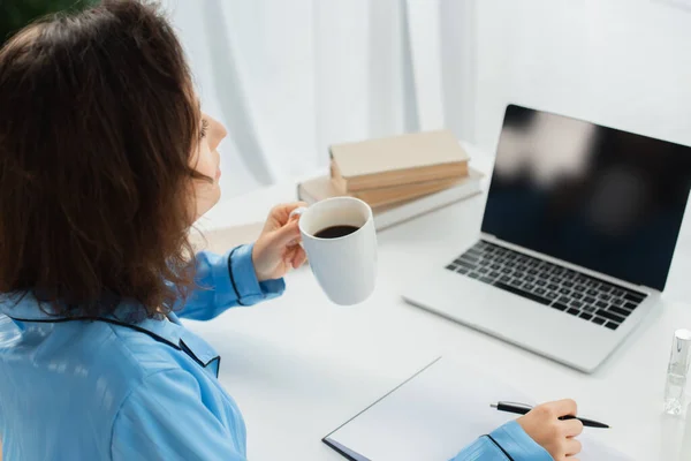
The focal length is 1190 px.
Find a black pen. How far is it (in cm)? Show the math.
Location: (528, 408)
Opposite edges: (490, 405), (608, 427)
Span in pixels = sqrt((608 - 490)^2 + (427 - 405)^2) = 120 px
Actual span: about 13.7 cm
Distance = focal length * actual span / span in pixels = 1190 * 13.7 / 120 = 135.9 cm
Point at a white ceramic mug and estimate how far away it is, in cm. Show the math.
Location: (342, 251)
Opposite edges: (328, 198), (355, 303)
Span in pixels = sqrt((355 - 328)^2 + (303 - 198)^2) = 108 px
Actual span: about 12.8 cm
Distance = focal length * actual span / span in pixels = 1190 * 12.8 / 108 = 141.0 cm
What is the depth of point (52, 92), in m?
1.09
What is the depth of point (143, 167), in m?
1.12
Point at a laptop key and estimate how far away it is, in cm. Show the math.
Location: (522, 293)
Opposite edges: (494, 284), (548, 302)
Span in pixels = sqrt((548 - 494)^2 + (302 - 284)^2) = 57 px
Actual span: about 7.5 cm
Distance = focal length * actual span / span in pixels = 1190 * 7.5 / 57 = 156.6 cm
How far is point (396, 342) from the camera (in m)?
1.49
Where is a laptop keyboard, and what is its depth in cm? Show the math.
Location: (548, 285)
Opposite edges: (458, 257), (631, 310)
Span in pixels = sqrt((631 - 458)^2 + (310 - 257)^2) = 181 px
Actual span: about 23.8 cm
Distance = focal length * actual span / span in pixels = 1190 * 23.8 / 181 = 156.5 cm
